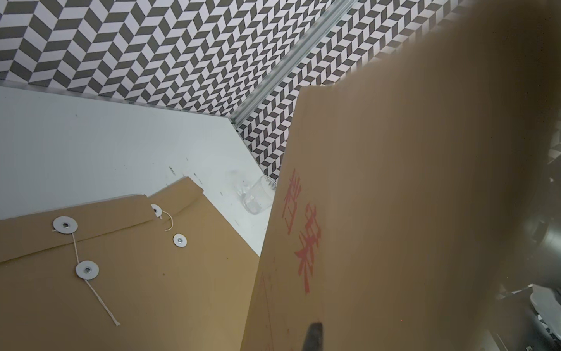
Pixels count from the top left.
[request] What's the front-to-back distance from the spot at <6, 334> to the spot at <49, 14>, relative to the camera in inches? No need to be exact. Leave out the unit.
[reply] 5
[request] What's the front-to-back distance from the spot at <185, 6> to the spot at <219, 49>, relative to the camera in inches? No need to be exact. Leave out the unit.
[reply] 5
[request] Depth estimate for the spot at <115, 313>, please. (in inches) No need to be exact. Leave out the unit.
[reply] 14
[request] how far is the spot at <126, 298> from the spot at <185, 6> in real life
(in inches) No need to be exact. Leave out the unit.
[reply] 18
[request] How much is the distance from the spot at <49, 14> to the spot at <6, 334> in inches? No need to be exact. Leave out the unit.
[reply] 15
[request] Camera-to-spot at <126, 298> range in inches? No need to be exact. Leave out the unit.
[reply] 15
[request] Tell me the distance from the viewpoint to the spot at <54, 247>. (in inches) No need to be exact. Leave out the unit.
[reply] 14
